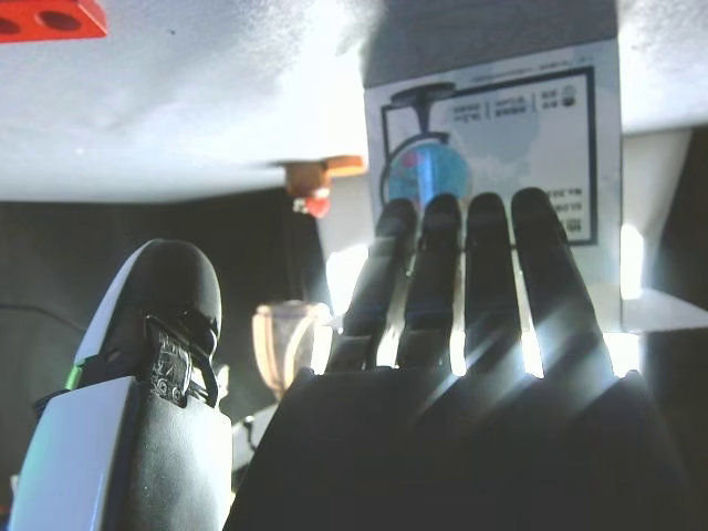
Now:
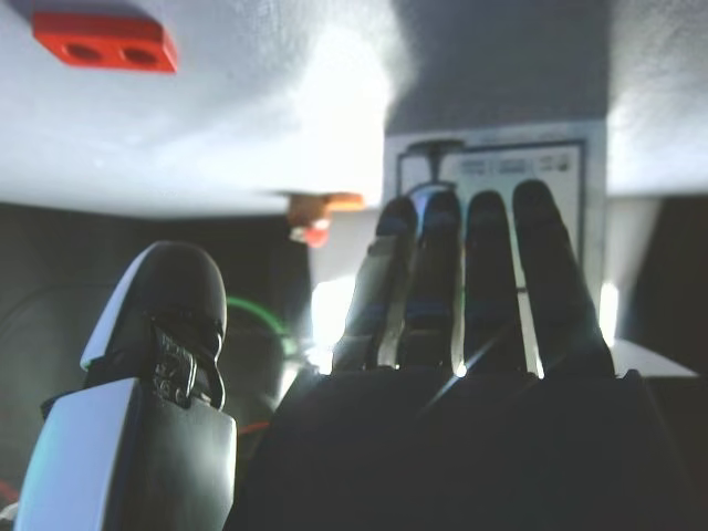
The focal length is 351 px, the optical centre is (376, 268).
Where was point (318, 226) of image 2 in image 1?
[319, 195]
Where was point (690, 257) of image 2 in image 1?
out of view
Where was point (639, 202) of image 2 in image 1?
[665, 136]
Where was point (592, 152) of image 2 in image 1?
[602, 80]
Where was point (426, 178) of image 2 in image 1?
[415, 131]
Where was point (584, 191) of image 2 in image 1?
[595, 128]
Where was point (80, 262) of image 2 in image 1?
[94, 253]
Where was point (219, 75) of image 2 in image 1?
[160, 35]
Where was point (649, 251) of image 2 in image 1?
[677, 191]
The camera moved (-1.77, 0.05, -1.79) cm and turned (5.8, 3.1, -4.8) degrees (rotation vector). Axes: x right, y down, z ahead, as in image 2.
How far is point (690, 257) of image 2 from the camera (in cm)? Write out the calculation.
In image 1: out of view, so can't triangulate
Estimated depth ~ 60.6 cm
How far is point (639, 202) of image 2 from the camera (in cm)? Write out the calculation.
In image 1: (665, 136)
Lens distortion: too large to triangulate
Estimated depth ~ 60.6 cm
